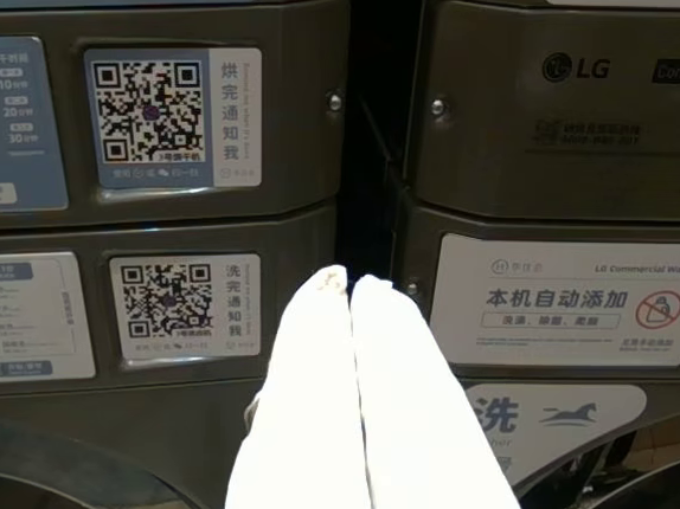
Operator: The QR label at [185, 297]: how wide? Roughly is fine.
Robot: 10cm
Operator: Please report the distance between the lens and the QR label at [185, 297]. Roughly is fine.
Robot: 55cm
